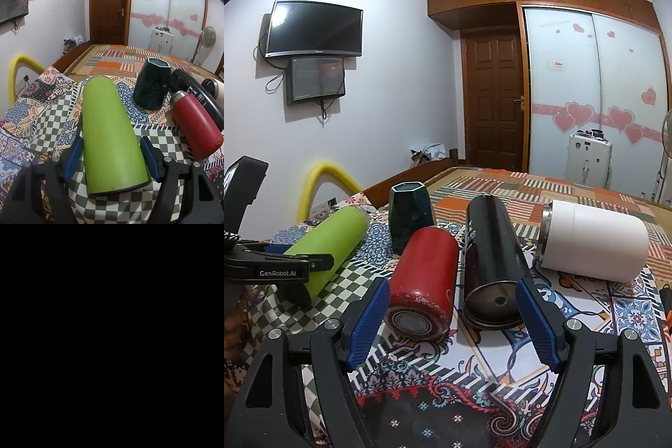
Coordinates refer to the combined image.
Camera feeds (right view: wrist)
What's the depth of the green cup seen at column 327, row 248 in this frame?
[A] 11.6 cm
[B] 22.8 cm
B
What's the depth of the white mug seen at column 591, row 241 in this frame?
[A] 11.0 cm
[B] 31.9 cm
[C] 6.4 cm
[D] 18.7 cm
D
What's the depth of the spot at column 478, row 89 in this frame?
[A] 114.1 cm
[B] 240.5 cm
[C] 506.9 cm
B
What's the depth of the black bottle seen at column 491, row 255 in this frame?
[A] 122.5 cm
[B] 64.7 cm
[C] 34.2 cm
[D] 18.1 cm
D
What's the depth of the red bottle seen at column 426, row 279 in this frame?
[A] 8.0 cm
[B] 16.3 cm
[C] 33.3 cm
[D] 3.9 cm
B
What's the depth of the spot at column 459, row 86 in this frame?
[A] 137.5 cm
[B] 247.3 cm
B
